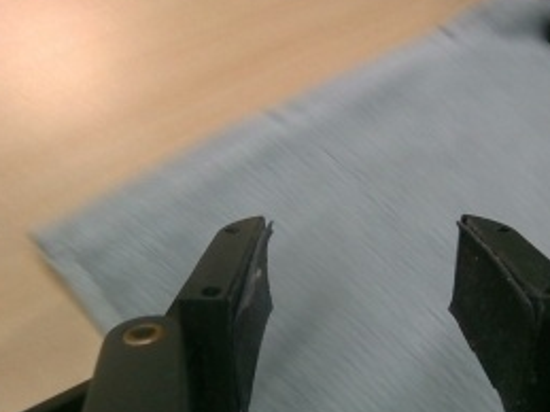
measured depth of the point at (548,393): 69 millimeters
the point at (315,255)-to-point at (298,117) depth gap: 44 millimeters
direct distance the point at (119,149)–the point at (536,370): 166 millimeters
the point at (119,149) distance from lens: 190 millimeters
